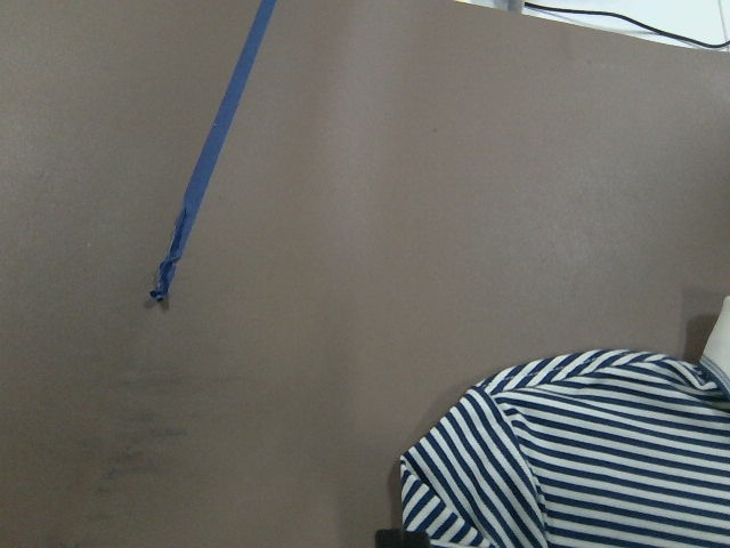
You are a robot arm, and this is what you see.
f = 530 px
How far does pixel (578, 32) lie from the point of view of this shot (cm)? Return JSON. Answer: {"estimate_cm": 36.5}
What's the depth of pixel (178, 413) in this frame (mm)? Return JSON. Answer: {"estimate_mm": 235}
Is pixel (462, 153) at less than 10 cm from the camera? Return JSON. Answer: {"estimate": false}
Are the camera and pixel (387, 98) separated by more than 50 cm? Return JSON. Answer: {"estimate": false}
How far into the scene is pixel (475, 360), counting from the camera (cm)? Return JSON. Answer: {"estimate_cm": 25.9}
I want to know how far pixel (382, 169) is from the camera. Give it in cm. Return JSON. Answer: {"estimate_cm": 30.2}
